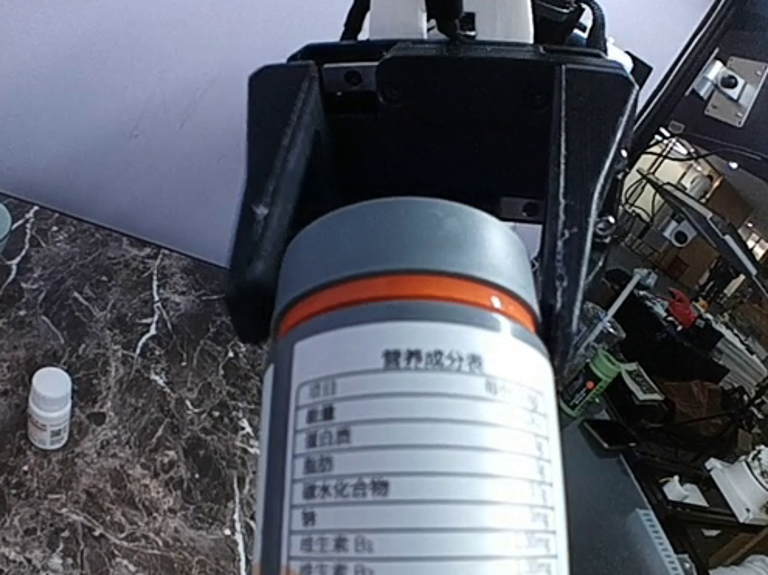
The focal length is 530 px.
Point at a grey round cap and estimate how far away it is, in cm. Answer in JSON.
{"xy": [399, 234], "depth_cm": 7.9}
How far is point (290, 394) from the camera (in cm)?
7.6
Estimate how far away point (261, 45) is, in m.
0.540
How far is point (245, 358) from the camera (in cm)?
53.7
